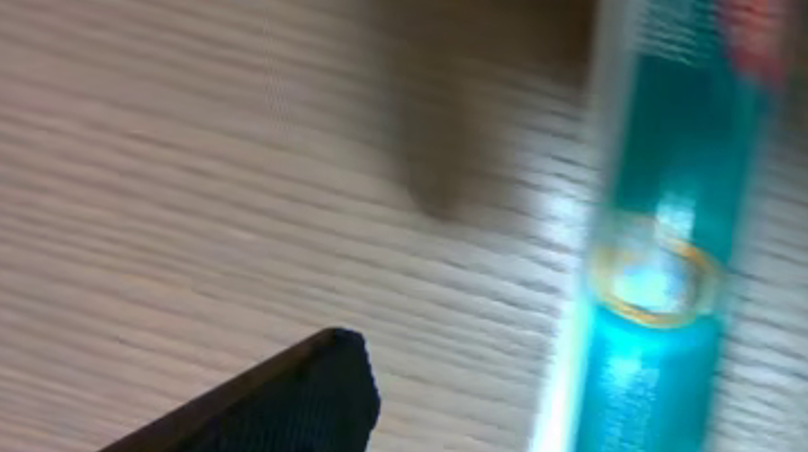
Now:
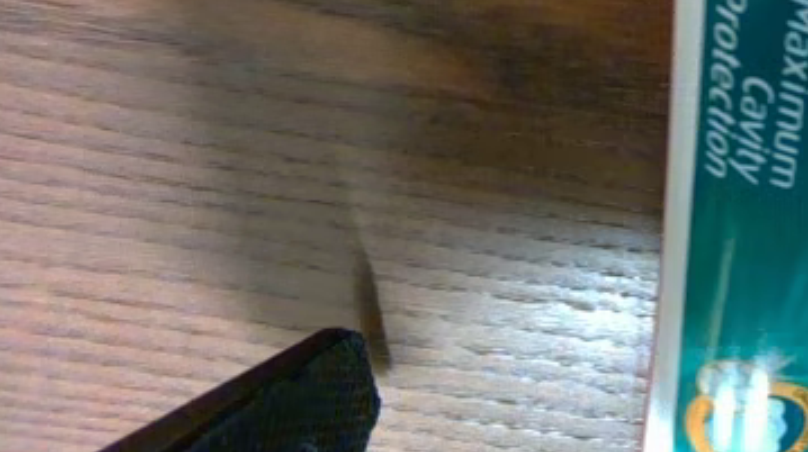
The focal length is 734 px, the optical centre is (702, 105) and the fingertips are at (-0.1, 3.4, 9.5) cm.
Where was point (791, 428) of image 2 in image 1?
[686, 287]
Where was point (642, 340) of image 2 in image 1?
[585, 223]
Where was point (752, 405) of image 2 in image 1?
[652, 258]
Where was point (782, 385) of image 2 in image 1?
[681, 245]
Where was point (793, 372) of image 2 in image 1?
[693, 235]
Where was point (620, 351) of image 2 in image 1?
[567, 233]
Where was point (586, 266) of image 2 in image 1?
[545, 152]
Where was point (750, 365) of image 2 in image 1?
[654, 221]
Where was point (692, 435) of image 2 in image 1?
[597, 278]
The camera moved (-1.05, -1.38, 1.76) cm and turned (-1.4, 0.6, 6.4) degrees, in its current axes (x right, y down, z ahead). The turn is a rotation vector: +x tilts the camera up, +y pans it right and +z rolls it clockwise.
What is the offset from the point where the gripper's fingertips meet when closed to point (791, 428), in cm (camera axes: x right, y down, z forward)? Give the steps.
Same point in image 1: (686, 287)
Lens distortion: small
Corrected for the turn = (686, 287) rotated by (1.4, -0.6, -6.4) degrees = (698, 269)
Disparity in y = 269 - 428 = -159 px
Pixels from centre = 269 - 105 = 164 px
Depth = (focal length * move down - pixels from centre * move ahead) / disparity = (734 * (-1.38) - 164 * 1.76) / (-159) = (-1012.92 - 288.64) / (-159) = -1301.56 / (-159) = 8.2 cm
Right of the camera = (x - centre x) * depth / focal length = (791 - 702) * 8.2 / 734 = 1.0 cm
Down from the camera = (y - centre y) * depth / focal length = (428 - 105) * 8.2 / 734 = 3.6 cm
From the fingertips = (right, down, depth) - fingertips = (1.0, 3.6, 8.2) - (-0.1, 3.4, 9.5) = (1.1, 0.2, -1.3) cm
Between the fingers? yes
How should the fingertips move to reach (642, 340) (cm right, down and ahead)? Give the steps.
Same point in image 1: (585, 223)
Lens distortion: small
Corrected for the turn = (585, 223) rotated by (1.4, -0.6, -6.4) degrees = (590, 218)
Disparity in y = 218 - 340 = -122 px
Pixels from centre = 218 - 105 = 113 px
Depth = (focal length * move down - pixels from centre * move ahead) / disparity = (734 * (-1.38) - 113 * 1.76) / (-122) = (-1012.92 - 198.88) / (-122) = -1211.8 / (-122) = 9.9 cm
Right of the camera = (x - centre x) * depth / focal length = (642 - 702) * 9.9 / 734 = -0.8 cm
Down from the camera = (y - centre y) * depth / focal length = (340 - 105) * 9.9 / 734 = 3.2 cm
From the fingertips = (right, down, depth) - fingertips = (-0.8, 3.2, 9.9) - (-0.1, 3.4, 9.5) = (-0.7, -0.2, 0.4) cm
Between the fingers? yes
